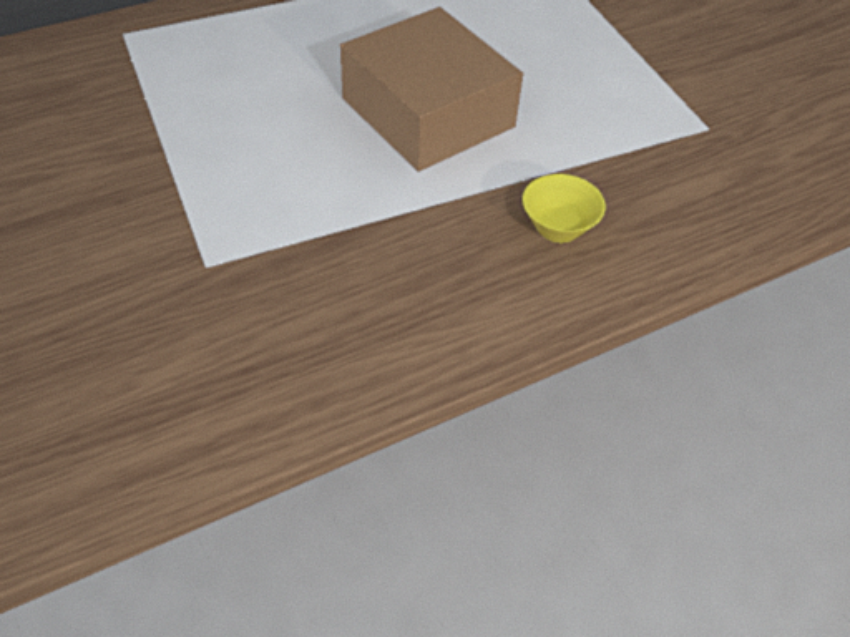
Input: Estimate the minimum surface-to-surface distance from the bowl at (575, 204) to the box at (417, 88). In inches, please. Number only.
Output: 4.3
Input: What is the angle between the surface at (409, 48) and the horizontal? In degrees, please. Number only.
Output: 0
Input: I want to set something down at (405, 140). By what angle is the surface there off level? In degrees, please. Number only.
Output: 90
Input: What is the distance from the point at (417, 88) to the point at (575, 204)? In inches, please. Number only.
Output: 8.4
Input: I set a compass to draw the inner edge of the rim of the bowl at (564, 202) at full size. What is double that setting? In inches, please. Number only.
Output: 3.2
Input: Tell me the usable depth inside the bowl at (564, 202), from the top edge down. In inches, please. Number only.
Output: 1.2
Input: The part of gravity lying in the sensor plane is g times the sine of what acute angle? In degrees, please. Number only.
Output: 38
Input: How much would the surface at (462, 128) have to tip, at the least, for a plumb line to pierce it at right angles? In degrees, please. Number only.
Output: 90
